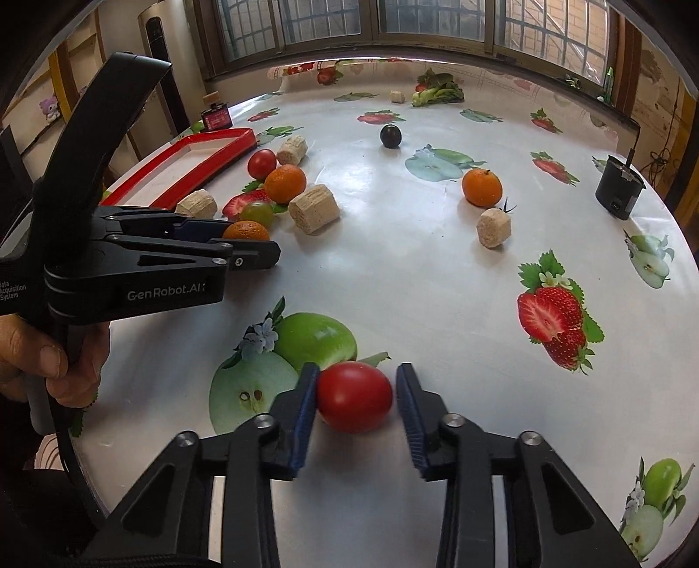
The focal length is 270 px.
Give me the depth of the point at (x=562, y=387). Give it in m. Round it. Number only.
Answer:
0.11
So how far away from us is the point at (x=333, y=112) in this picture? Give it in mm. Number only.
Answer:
381
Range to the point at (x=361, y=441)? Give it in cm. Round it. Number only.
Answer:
11
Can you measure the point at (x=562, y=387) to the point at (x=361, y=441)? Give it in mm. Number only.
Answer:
115
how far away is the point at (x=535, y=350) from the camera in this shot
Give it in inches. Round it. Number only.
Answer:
5
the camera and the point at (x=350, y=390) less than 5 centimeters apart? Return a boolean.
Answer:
false
